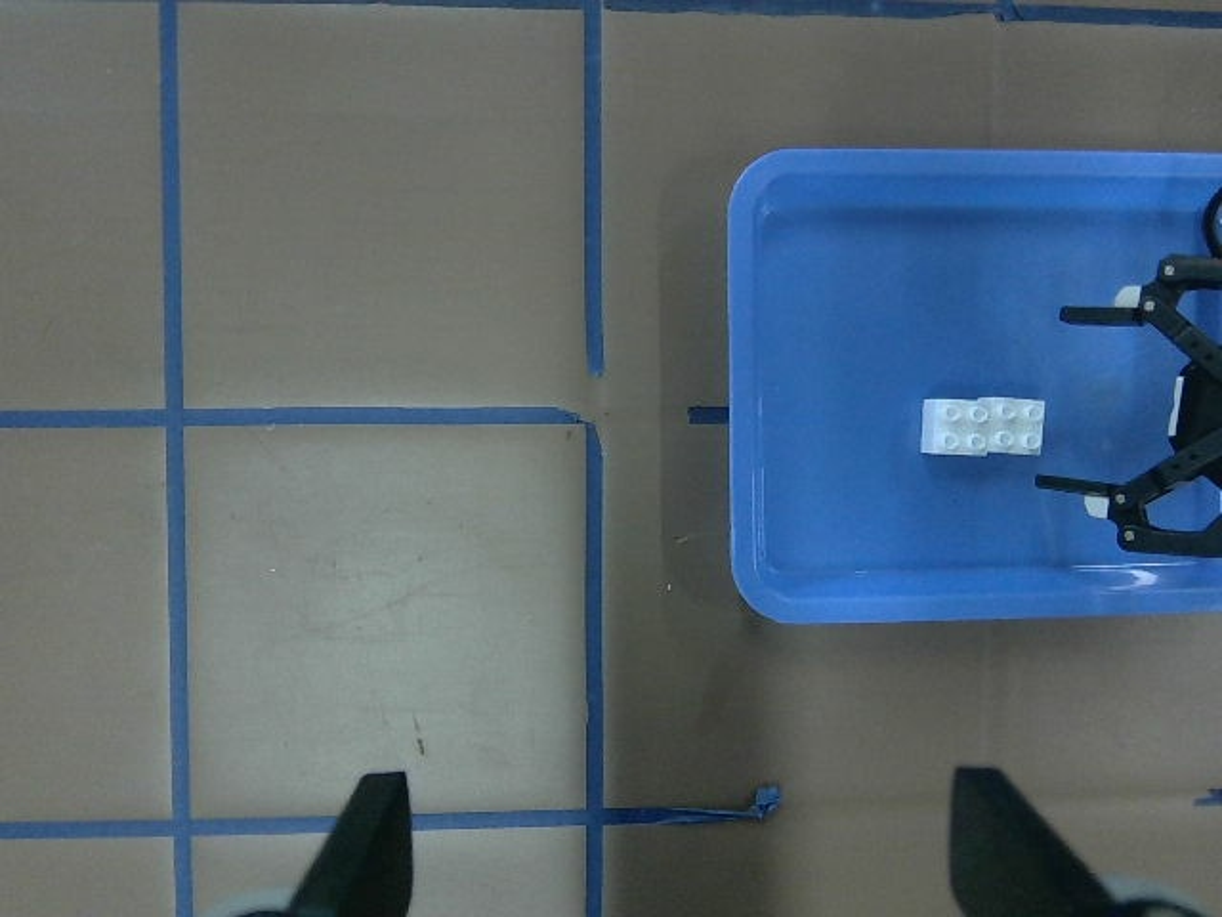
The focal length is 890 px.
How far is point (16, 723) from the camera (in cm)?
50.9
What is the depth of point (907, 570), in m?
0.535
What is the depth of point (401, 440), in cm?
51.7
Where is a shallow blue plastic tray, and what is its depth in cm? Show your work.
Location: (902, 277)
Edges: (975, 151), (975, 618)
Apparent size = 618 − 151 = 467 px
Real size ≈ 26.5 cm
Distance from the camera = focal length × real size ÷ apparent size = 890 × 26.5 ÷ 467 = 50.5 cm
